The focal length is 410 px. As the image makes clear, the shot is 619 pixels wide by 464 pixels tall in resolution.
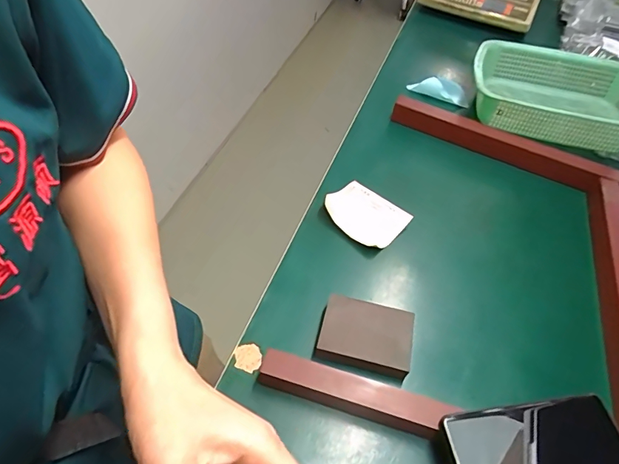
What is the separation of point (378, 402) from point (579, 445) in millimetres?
188

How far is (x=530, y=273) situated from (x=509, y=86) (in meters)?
0.440

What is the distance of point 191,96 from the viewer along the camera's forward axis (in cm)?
172.7

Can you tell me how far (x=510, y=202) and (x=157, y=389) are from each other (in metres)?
0.588

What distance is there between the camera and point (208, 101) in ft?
5.600

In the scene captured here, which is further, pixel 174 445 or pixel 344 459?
pixel 344 459

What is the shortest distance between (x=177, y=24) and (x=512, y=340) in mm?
1679

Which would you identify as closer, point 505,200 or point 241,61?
point 505,200

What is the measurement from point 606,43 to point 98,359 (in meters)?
0.946

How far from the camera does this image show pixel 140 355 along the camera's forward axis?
22.4 cm

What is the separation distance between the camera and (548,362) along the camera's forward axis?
490mm

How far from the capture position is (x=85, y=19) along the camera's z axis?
26.5 cm

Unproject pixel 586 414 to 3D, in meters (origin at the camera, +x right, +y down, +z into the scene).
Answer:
(0.261, 0.172, 0.392)

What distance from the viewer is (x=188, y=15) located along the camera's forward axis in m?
1.623

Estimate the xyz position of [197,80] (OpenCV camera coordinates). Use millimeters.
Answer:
(-463, -631, 1708)

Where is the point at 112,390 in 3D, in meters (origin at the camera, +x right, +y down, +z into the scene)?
(-0.153, 0.122, 0.324)

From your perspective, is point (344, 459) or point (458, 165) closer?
point (344, 459)

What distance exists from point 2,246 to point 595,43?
97.8cm

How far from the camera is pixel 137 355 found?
0.735 ft

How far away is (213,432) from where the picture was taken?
0.206 metres

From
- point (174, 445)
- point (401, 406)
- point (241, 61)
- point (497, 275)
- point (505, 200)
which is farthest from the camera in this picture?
point (241, 61)

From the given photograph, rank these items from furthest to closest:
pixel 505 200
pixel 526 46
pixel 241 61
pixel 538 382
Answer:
pixel 241 61 → pixel 526 46 → pixel 505 200 → pixel 538 382

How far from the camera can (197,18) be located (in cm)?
162.3
